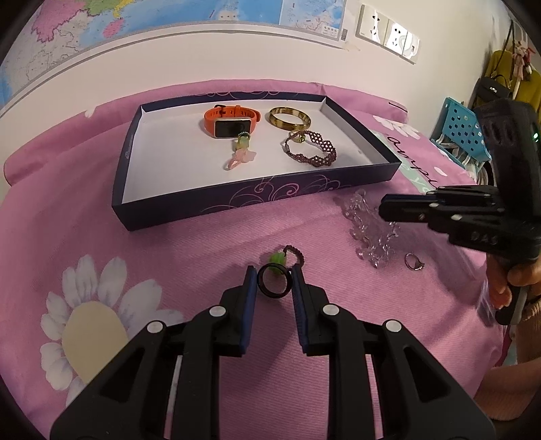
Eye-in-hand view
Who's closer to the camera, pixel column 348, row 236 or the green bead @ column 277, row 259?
the green bead @ column 277, row 259
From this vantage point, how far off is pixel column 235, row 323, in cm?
7.5 cm
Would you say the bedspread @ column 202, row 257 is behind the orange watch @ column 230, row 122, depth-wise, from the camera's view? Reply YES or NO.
NO
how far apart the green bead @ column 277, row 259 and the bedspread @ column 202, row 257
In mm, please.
52 mm
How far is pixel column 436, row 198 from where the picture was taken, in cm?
13.4 cm
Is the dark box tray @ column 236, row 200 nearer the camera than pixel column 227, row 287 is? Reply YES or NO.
NO
